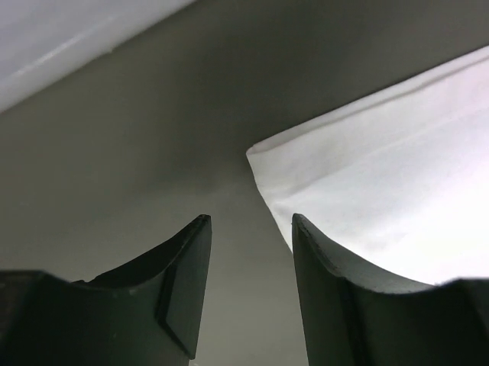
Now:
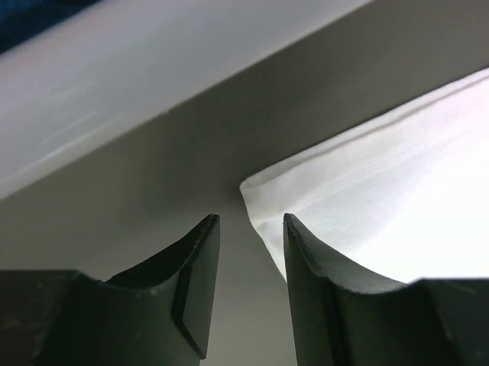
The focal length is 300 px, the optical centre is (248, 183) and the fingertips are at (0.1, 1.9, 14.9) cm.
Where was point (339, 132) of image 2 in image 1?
[354, 99]
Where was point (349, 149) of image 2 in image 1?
[364, 118]
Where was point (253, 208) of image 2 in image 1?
[261, 177]
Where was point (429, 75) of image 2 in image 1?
[460, 38]
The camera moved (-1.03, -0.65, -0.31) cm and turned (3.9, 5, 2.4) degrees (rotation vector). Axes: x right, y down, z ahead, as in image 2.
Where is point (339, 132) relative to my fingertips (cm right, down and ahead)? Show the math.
In image 1: (354, 99)
Lens distortion: small
Without the rotation = (354, 99) rotated by (-3.9, -5, -2.4) degrees = (321, 119)
Disparity in x = 321 − 339 = -18 px
Pixels from centre = 321 − 248 = 73 px
Depth = (focal length × move right − pixels from centre × move ahead) ÷ disparity = (300 × (-1.03) − 73 × (-0.31)) ÷ (-18) = (-309 − (-22.63)) ÷ (-18) = -286.37 ÷ (-18) = 15.9 cm
Right of the camera = (x − centre x) × depth ÷ focal length = (339 − 248) × 15.9 ÷ 300 = 4.8 cm
Down from the camera = (y − centre y) × depth ÷ focal length = (132 − 183) × 15.9 ÷ 300 = -2.7 cm
From the fingertips = (right, down, depth) − fingertips = (4.8, -2.7, 15.9) − (0.1, 1.9, 14.9) = (4.7, -4.6, 1.0) cm
Would the fingertips close on that exact spot? no
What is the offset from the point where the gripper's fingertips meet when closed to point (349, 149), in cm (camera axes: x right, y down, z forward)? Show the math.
In image 1: (364, 118)
Lens distortion: small
Without the rotation = (364, 118) rotated by (-3.9, -5, -2.4) degrees = (331, 137)
Disparity in x = 331 − 349 = -18 px
Pixels from centre = 331 − 248 = 83 px
Depth = (focal length × move right − pixels from centre × move ahead) ÷ disparity = (300 × (-1.03) − 83 × (-0.31)) ÷ (-18) = (-309 − (-25.73)) ÷ (-18) = -283.27 ÷ (-18) = 15.7 cm
Right of the camera = (x − centre x) × depth ÷ focal length = (349 − 248) × 15.7 ÷ 300 = 5.3 cm
Down from the camera = (y − centre y) × depth ÷ focal length = (149 − 183) × 15.7 ÷ 300 = -1.8 cm
From the fingertips = (right, down, depth) − fingertips = (5.3, -1.8, 15.7) − (0.1, 1.9, 14.9) = (5.2, -3.7, 0.8) cm
Would the fingertips close on that exact spot? no
